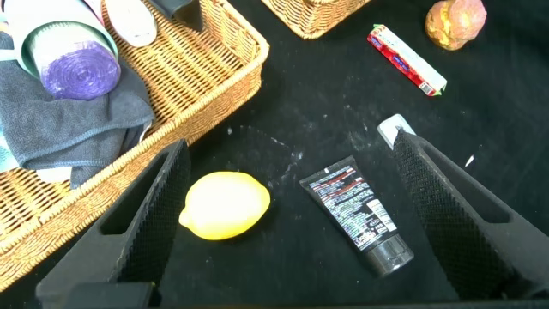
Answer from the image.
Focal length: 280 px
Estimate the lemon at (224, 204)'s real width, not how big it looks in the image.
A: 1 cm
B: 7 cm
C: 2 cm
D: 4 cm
B
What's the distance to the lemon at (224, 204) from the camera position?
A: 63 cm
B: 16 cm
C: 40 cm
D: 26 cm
D
